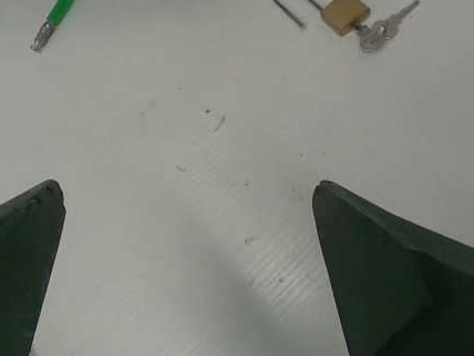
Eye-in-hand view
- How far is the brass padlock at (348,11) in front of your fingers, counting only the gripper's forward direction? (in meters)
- Something like 0.217 m.
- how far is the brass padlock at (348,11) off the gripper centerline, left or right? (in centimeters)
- Around 12.5 cm to the right.
